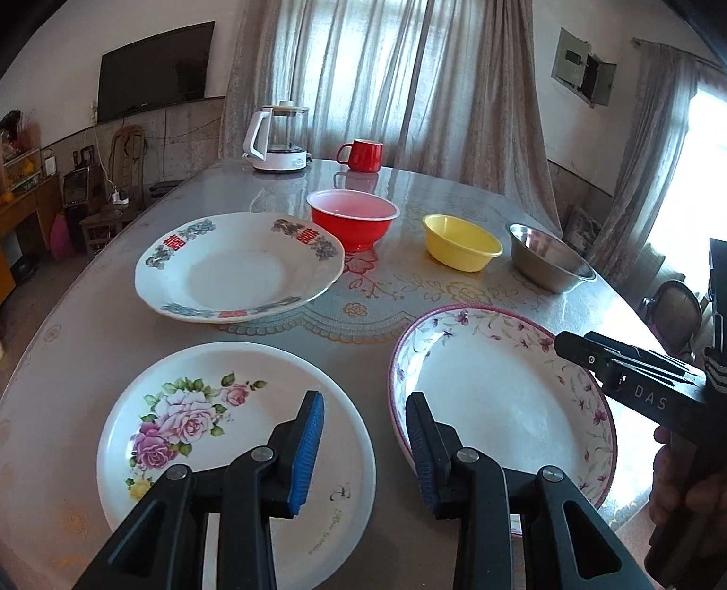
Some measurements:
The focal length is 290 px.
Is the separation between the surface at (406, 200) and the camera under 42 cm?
nope

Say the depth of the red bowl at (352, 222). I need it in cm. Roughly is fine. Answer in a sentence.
The range from the camera to the red bowl at (352, 222) is 31 cm.

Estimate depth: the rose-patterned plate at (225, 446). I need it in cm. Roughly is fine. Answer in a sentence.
The rose-patterned plate at (225, 446) is at a depth of 14 cm.

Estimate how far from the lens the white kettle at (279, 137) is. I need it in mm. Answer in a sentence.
The range from the camera to the white kettle at (279, 137) is 600 mm.

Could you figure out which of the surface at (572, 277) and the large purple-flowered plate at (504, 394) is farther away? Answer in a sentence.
In this photo, of the surface at (572, 277) and the large purple-flowered plate at (504, 394), the more distant one is the surface at (572, 277).

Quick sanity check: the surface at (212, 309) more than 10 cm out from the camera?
yep

